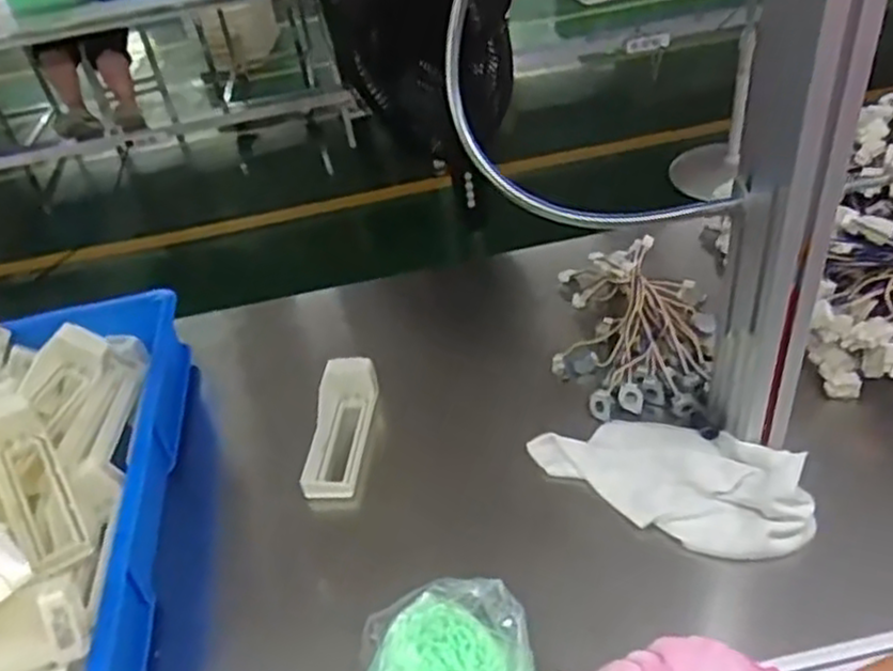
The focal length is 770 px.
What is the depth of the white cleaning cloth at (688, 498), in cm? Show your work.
Edges: (526, 445), (815, 519)
Physical size ≈ 28.6 cm
Size in pixels = √((815 - 526)² + (519 - 445)²) = 298 px
Distance from the camera = focal length · physical size / size in pixels = 770 · 28.6 / 298 = 73.9 cm
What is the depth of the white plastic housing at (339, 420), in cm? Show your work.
Edges: (356, 357), (326, 500)
Physical size ≈ 15.7 cm
Size in pixels = √((356 - 326)² + (500 - 357)²) = 146 px
Distance from the camera = focal length · physical size / size in pixels = 770 · 15.7 / 146 = 82.8 cm
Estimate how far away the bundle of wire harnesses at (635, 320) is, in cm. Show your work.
Edges: (644, 234), (644, 418)
Physical size ≈ 21.0 cm
Size in pixels = 418 - 234 = 184 px
Distance from the camera = focal length · physical size / size in pixels = 770 · 21.0 / 184 = 87.9 cm
